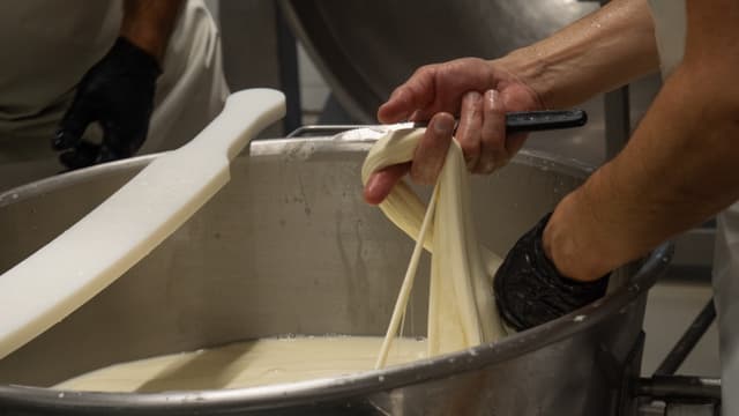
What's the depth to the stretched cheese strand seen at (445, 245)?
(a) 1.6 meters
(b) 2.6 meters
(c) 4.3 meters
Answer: a
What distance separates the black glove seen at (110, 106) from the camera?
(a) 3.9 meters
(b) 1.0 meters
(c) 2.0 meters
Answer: c
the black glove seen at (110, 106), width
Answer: 0.1 meters
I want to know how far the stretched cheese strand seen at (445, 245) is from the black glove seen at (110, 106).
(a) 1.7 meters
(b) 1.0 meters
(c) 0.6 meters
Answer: c
